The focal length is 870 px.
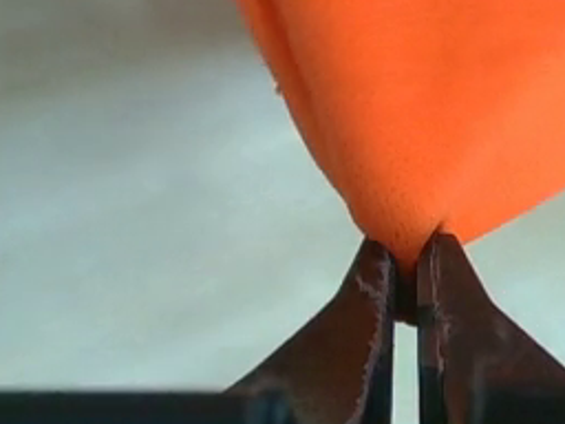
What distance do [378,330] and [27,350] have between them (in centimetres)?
12.7

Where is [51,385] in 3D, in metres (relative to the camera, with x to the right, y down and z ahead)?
(-0.051, 0.039, 0.213)

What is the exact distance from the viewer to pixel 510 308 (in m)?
0.274

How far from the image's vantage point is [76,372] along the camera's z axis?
21.4 cm

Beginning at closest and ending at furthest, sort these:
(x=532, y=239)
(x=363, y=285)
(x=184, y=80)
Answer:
(x=363, y=285) → (x=184, y=80) → (x=532, y=239)

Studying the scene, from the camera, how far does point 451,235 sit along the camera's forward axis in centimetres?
14.0

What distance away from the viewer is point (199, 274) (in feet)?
0.714

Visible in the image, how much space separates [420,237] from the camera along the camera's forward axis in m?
0.139

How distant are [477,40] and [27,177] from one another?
97mm

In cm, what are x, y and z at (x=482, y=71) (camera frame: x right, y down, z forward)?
(4.1, -2.9, 17.2)

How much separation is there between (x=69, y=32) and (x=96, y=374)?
0.082 metres

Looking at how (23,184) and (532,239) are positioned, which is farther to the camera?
(532,239)

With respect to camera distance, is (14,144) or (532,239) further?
(532,239)

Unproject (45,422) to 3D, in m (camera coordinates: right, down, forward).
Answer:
(-0.009, 0.008, 0.036)

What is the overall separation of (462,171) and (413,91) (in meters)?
0.017

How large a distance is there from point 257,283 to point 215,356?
0.021 m

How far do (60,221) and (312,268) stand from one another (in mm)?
67

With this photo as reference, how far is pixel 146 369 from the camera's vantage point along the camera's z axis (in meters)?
0.222

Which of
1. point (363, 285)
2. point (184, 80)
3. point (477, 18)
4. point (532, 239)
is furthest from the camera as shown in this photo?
point (532, 239)

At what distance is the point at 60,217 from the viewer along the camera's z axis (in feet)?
0.646

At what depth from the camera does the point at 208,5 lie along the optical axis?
191 millimetres

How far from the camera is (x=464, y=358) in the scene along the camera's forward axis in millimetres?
88
